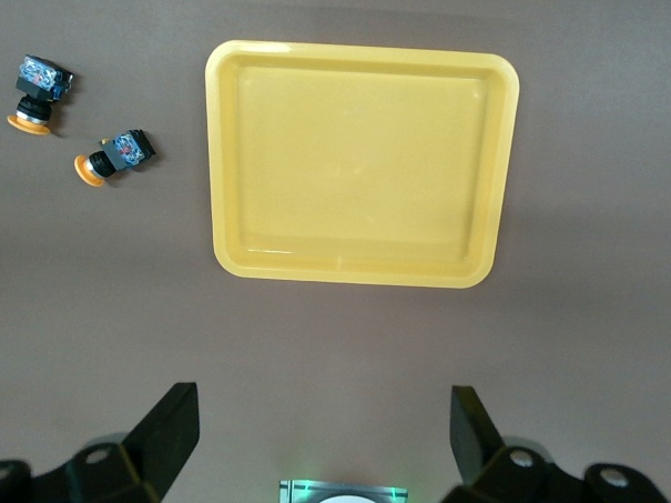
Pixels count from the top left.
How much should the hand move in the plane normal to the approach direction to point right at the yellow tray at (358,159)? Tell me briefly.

Move the gripper 1.5cm right and 11.2cm up.

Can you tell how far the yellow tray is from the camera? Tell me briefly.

The yellow tray lies at roughly 50.3cm from the camera.

